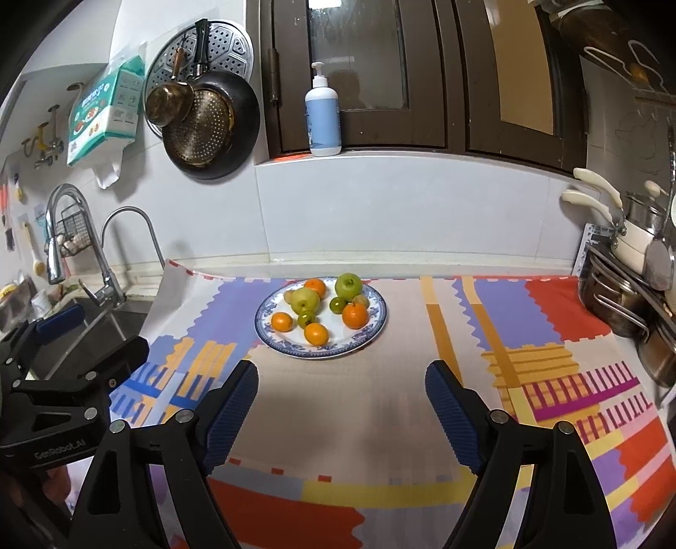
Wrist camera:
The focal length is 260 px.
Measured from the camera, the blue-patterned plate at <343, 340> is 37.4 cm away.
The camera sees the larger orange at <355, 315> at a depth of 38.8 cm.
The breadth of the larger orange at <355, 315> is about 4.0 cm.
